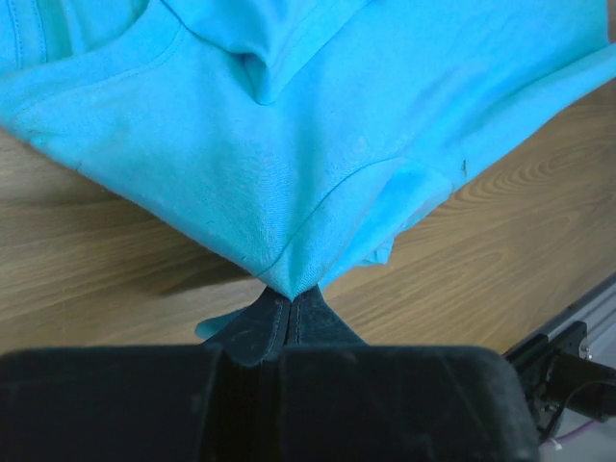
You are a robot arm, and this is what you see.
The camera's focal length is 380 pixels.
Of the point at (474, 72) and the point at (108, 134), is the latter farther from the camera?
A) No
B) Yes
A
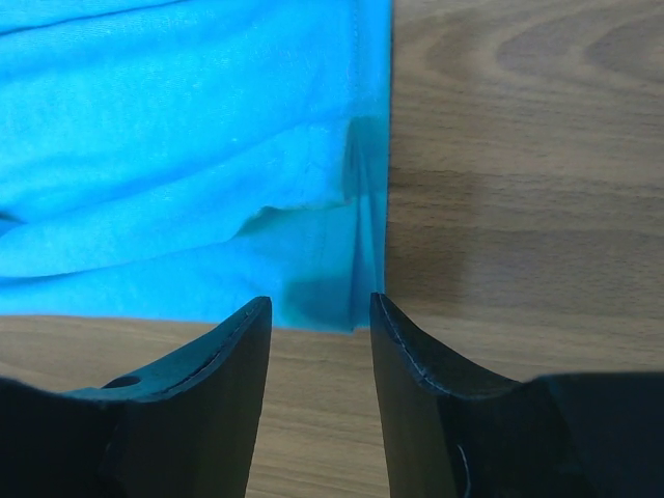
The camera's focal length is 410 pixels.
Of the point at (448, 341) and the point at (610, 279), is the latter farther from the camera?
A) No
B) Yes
A
